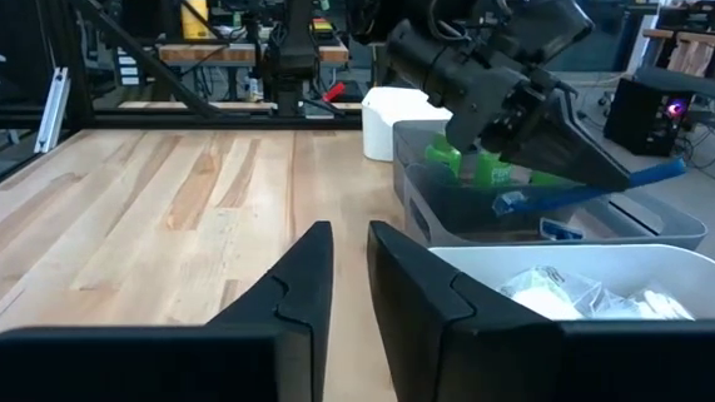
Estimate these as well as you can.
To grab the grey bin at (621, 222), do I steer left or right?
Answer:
Looks like right.
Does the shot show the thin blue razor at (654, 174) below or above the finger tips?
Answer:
The thin blue razor at (654, 174) appears above the finger tips in the shot.
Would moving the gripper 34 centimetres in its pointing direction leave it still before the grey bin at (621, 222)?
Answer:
nope
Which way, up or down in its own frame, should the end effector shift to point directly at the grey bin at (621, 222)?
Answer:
It's down.
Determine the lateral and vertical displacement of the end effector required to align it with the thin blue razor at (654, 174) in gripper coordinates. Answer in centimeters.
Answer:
Shift 20.3 centimetres right and 3.5 centimetres down.
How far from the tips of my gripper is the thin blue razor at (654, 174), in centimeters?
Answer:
About 25.2 centimetres straight-line.
